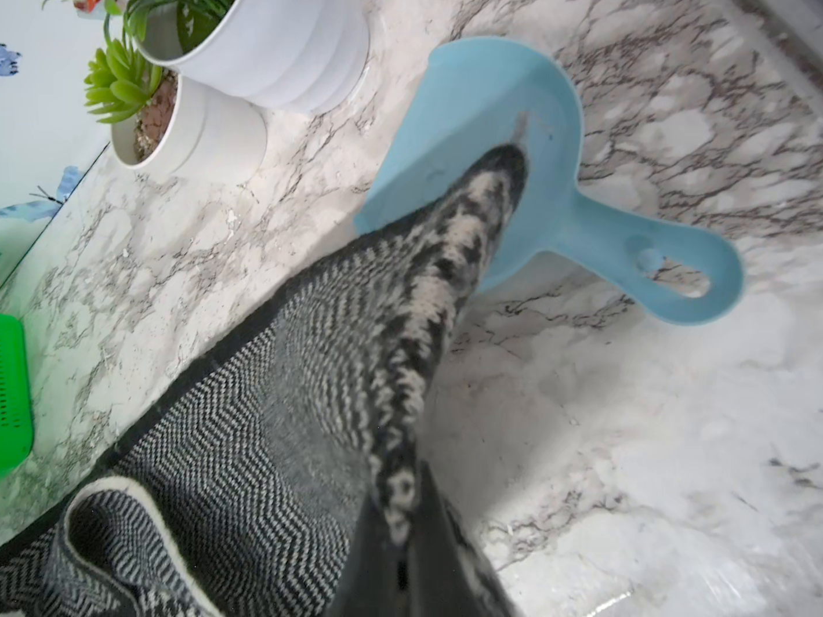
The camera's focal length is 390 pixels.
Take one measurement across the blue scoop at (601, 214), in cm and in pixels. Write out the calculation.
Real size: about 20.2 cm
Endpoints: (404, 120), (743, 282)
Size in pixels = sqrt((743 - 404)^2 + (282 - 120)^2) = 376 px
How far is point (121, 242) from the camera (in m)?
0.449
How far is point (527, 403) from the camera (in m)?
0.218
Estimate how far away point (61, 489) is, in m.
0.462
